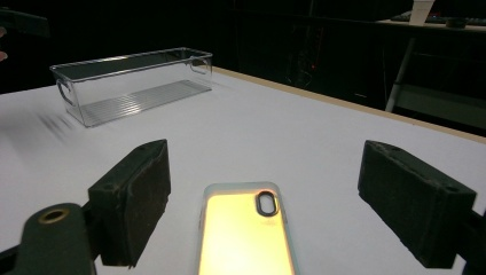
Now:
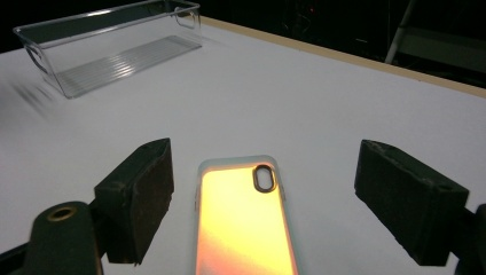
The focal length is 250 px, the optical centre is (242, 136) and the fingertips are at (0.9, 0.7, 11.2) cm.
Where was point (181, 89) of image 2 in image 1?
[191, 124]
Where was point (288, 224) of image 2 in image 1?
[290, 244]
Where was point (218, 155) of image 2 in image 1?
[223, 181]
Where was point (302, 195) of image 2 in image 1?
[303, 220]
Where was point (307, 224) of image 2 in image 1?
[309, 247]
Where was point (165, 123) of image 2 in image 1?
[174, 152]
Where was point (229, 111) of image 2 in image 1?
[235, 144]
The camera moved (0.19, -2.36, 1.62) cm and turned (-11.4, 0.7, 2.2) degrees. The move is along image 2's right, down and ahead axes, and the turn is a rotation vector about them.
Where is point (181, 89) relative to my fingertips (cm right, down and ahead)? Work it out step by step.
In image 1: (191, 124)
Lens distortion: small
Without the rotation = (191, 124) rotated by (11.4, -0.7, -2.2) degrees = (185, 75)
Shift in y = 75 - 89 = -14 px
Pixels from centre = 75 - 136 = -61 px
Depth = (focal length * move down - pixels from centre * move ahead) / shift = (250 * (-2.36) - (-61) * 1.62) / (-14) = (-590 - (-98.82)) / (-14) = -491.18 / (-14) = 35.1 cm
Right of the camera = (x - centre x) * depth / focal length = (181 - 242) * 35.1 / 250 = -8.6 cm
Down from the camera = (y - centre y) * depth / focal length = (89 - 136) * 35.1 / 250 = -6.6 cm
Offset = (right, down, depth) - fingertips = (-8.6, -6.6, 35.1) - (0.9, 0.7, 11.2) = (-9.5, -7.3, 23.9) cm
Would the fingertips close on that exact spot? no
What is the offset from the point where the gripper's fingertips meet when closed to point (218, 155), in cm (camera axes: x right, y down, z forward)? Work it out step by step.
In image 1: (223, 181)
Lens distortion: small
Without the rotation = (223, 181) rotated by (11.4, -0.7, -2.2) degrees = (221, 132)
Shift in y = 132 - 155 = -23 px
Pixels from centre = 132 - 136 = -4 px
Depth = (focal length * move down - pixels from centre * move ahead) / shift = (250 * (-2.36) - (-4) * 1.62) / (-23) = (-590 - (-6.48)) / (-23) = -583.52 / (-23) = 25.4 cm
Right of the camera = (x - centre x) * depth / focal length = (218 - 242) * 25.4 / 250 = -2.4 cm
Down from the camera = (y - centre y) * depth / focal length = (155 - 136) * 25.4 / 250 = 1.9 cm
Offset = (right, down, depth) - fingertips = (-2.4, 1.9, 25.4) - (0.9, 0.7, 11.2) = (-3.3, 1.2, 14.2) cm
Would the fingertips close on that exact spot? no
